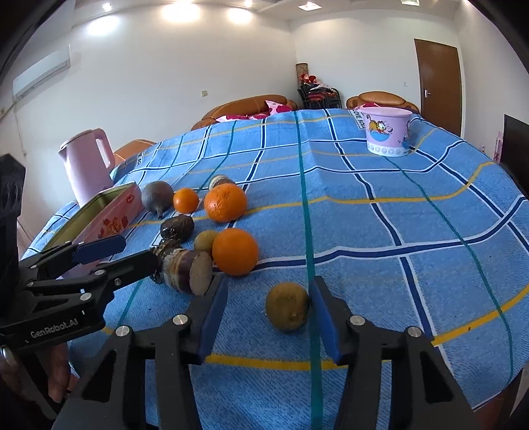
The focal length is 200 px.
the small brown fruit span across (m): 0.025
